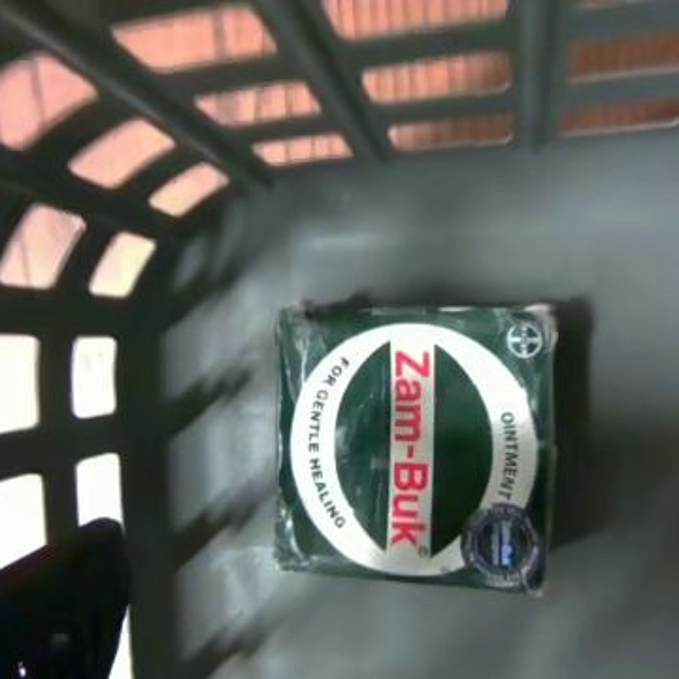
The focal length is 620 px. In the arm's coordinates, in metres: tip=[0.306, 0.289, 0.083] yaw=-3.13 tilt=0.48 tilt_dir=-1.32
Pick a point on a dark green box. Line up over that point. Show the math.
Dark green box: at (417, 385)
Where the gripper would land: (436, 496)
Offset right in the image ≈ -0.004 m
Offset up in the image ≈ 0.024 m
Image right, in the arm's axes = (cos(yaw), sin(yaw)) = (cos(-3.13), sin(-3.13)) = (-1.000, -0.012)
Image up, in the arm's axes = (-sin(yaw), cos(yaw)) = (0.012, -1.000)
Move = offset right × image right + offset up × image up = -0.004 × (-1.000, -0.012) + 0.024 × (0.012, -1.000) = (0.004, -0.024) m
Target = tip + move = (0.306, 0.289) + (0.004, -0.024) = (0.310, 0.265) m
Length of the move = √(0.004² + (-0.024)²) = 0.024 m
Already lined up (within 0.02 m)? 0.024 ≥ 0.02, so no
